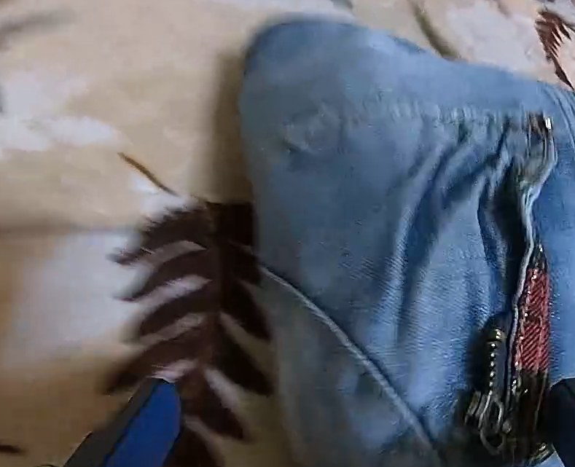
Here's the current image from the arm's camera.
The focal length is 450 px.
1. I'd like to know the distance between the surface at column 534, row 425 and the folded jeans near column 434, row 308. Answer in cm. Tell me briefly.
4.0 cm or so.
2. What's the z-distance of the plaid-backed zip from the camera in cm? Tell me briefly.
Roughly 9.9 cm.
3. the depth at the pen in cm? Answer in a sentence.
I can't answer that: there isn't a pen in the photo.
